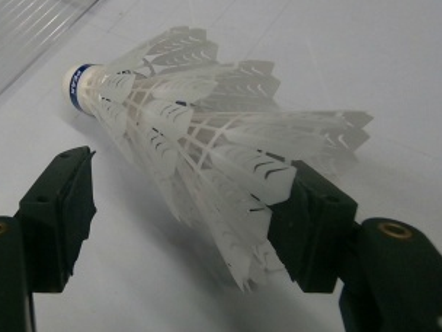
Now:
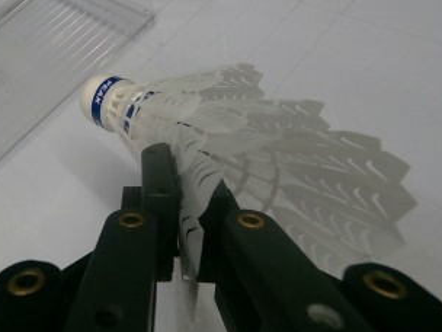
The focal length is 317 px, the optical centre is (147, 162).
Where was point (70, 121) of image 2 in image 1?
[20, 105]
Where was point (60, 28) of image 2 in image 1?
[9, 7]
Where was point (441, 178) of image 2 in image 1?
out of view
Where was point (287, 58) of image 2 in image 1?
[260, 17]
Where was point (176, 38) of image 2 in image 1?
[137, 6]
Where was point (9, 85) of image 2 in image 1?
out of view
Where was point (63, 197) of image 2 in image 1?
[11, 190]
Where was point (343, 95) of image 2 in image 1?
[327, 50]
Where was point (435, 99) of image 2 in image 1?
[431, 45]
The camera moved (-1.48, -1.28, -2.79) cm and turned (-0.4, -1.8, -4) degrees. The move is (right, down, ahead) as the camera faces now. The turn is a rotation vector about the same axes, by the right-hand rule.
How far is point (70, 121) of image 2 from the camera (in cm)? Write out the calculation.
Match in image 1: (20, 105)
Lens distortion: small
Corrected for the turn = (20, 105) rotated by (0.4, 1.8, 4) degrees = (36, 95)
Shift in x = 36 - 70 = -34 px
Pixels from centre = 36 - 147 = -111 px
Depth = (focal length * move right - pixels from centre * move ahead) / shift = (317 * (-1.48) - (-111) * (-2.79)) / (-34) = (-469.16 - 309.69) / (-34) = -778.85 / (-34) = 22.9 cm
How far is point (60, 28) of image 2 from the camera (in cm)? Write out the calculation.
Match in image 1: (9, 7)
Lens distortion: small
Corrected for the turn = (9, 7) rotated by (0.4, 1.8, 4) degrees = (31, -3)
Shift in y = -3 - 28 = -31 px
Pixels from centre = -3 - 162 = -165 px
Depth = (focal length * move down - pixels from centre * move ahead) / shift = (317 * (-1.28) - (-165) * (-2.79)) / (-31) = (-405.76 - 460.35) / (-31) = -866.11 / (-31) = 27.9 cm
